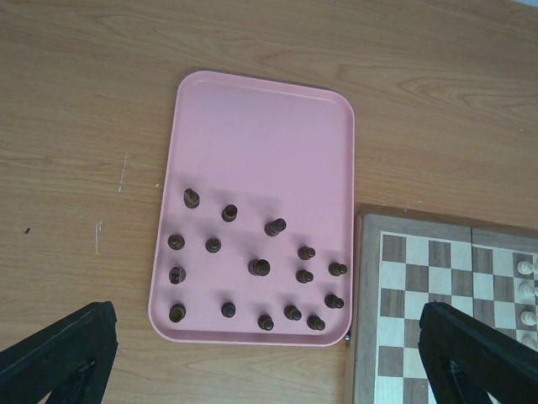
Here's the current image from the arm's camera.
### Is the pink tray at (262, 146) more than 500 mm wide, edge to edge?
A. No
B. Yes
A.

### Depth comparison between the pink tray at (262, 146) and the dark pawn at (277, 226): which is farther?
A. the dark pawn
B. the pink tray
B.

